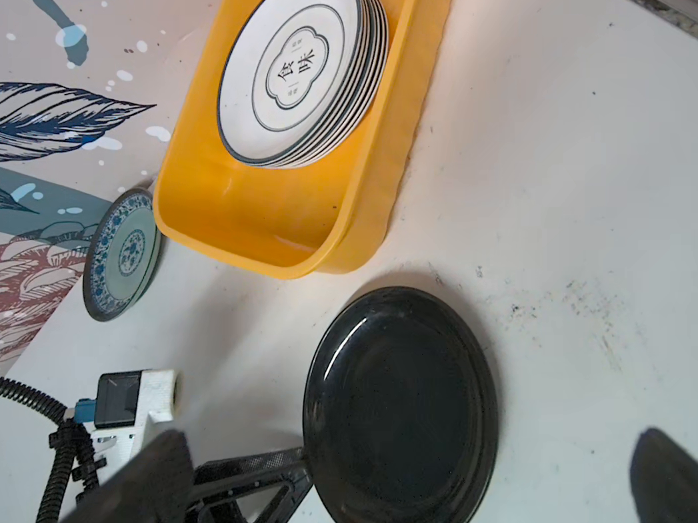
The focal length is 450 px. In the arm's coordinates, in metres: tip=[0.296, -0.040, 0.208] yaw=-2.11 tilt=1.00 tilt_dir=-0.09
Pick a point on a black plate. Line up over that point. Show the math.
Black plate: pixel (401, 418)
Going straight down, the gripper lands at: (605, 415)
Gap right in the image: about -0.128 m
Gap up in the image: about -0.003 m
Image right, in the arm's axes = (cos(yaw), sin(yaw)) = (cos(-2.11), sin(-2.11)) = (-0.513, -0.858)
Image up, in the arm's axes = (-sin(yaw), cos(yaw)) = (0.858, -0.513)
Move = gap right * image right + gap up * image up = -0.128 * (-0.513, -0.858) + (-0.003) * (0.858, -0.513) = (0.063, 0.111) m
New position = tip + move = (0.296, -0.040) + (0.063, 0.111) = (0.359, 0.071) m
Distance to move = sqrt(0.063^2 + 0.111^2) = 0.128 m
Lined up before moving (within 0.02 m)? 0.128 >= 0.02, so no
